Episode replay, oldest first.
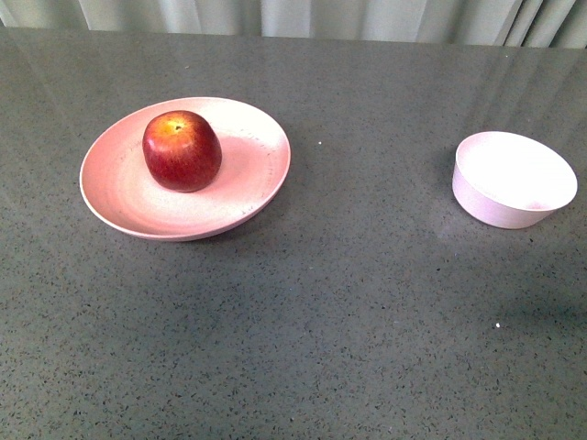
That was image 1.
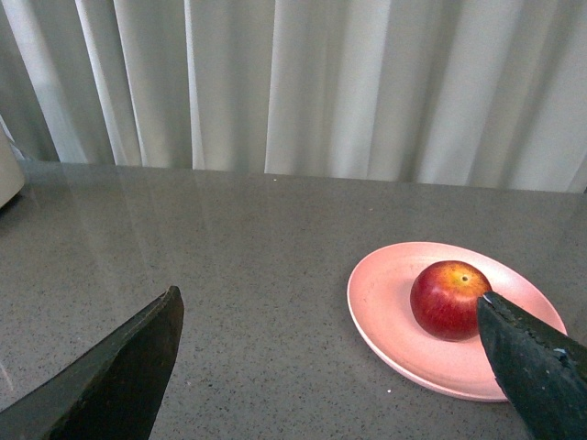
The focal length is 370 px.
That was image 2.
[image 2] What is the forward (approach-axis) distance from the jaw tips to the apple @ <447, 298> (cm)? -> 19.0 centimetres
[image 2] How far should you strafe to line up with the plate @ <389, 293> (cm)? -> right: 10.9 centimetres
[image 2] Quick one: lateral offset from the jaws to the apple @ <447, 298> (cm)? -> right: 13.9 centimetres
